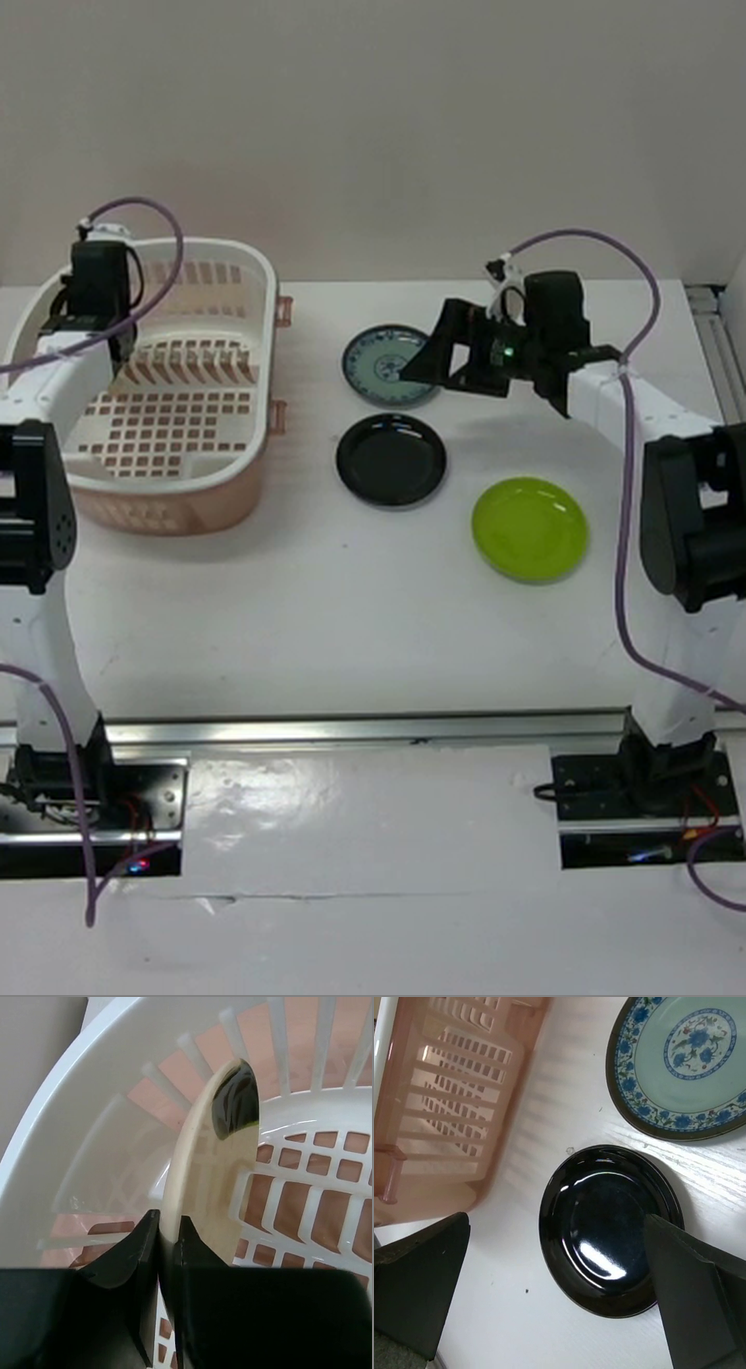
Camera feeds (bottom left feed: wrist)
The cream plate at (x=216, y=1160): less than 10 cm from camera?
nope
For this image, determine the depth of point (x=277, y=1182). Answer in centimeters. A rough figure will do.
Along the camera's viewing axis, point (x=277, y=1182) is 20 cm out.
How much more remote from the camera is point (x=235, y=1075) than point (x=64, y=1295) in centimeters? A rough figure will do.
The extra depth of point (x=235, y=1075) over point (x=64, y=1295) is 10 cm.
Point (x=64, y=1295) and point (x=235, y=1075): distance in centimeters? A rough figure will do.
A straight line from point (x=64, y=1295) to point (x=235, y=1075) would be 12 cm long.
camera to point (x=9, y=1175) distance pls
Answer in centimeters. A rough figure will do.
From the look of it, point (x=9, y=1175) is 13 cm from the camera.
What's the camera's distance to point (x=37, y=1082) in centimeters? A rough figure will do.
The z-distance from the camera to point (x=37, y=1082) is 33 cm.
